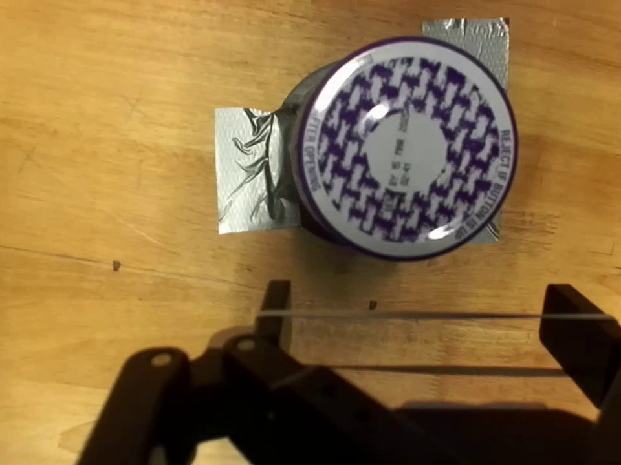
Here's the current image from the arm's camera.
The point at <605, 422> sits 8 centimetres from the camera.
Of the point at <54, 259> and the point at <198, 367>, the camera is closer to the point at <198, 367>.
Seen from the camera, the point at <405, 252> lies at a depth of 14 centimetres.
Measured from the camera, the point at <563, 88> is 26 centimetres away.
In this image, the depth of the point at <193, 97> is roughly 26 centimetres.
